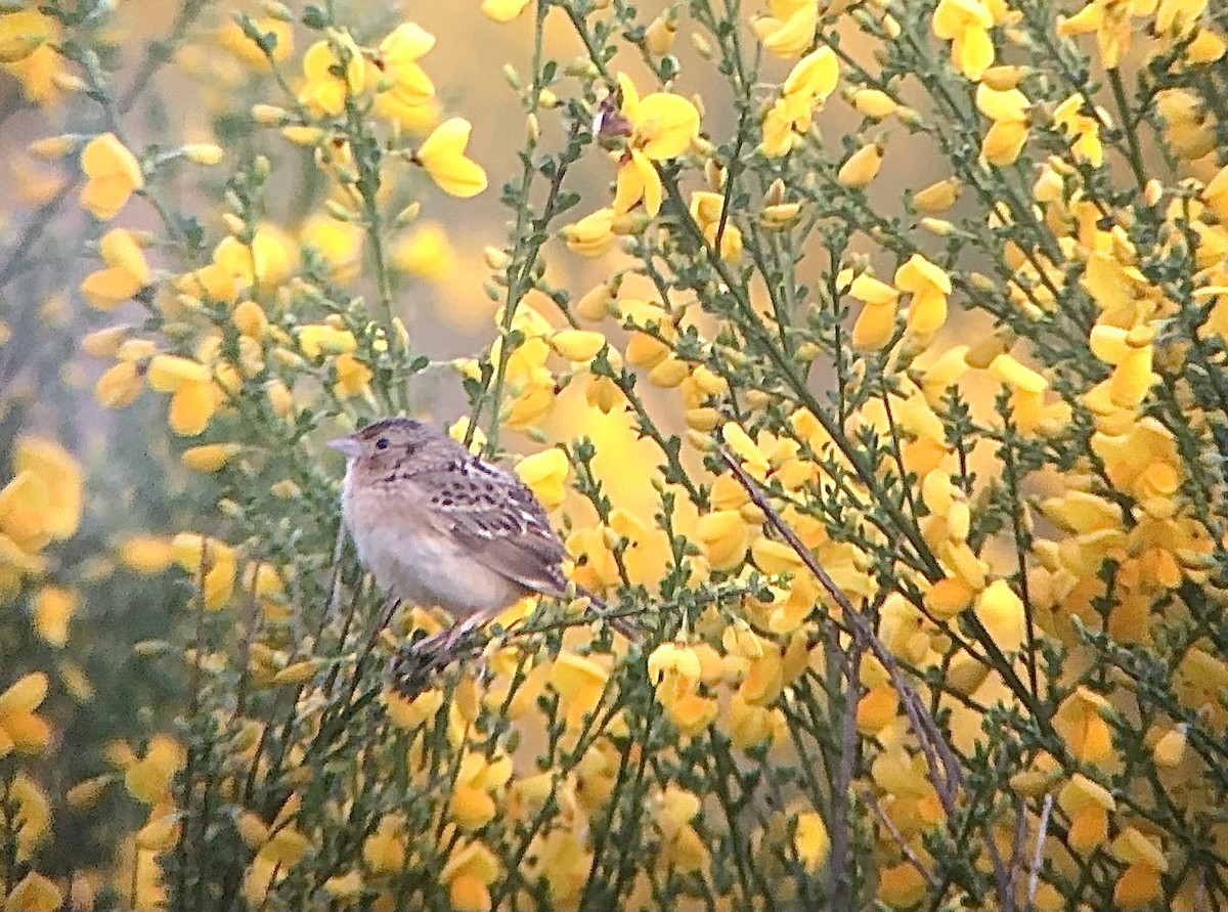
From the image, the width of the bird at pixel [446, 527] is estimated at 5cm.
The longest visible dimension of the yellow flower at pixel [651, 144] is 3cm.
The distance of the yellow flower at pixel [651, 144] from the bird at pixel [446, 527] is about 15cm.
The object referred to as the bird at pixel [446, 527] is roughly 11cm long.
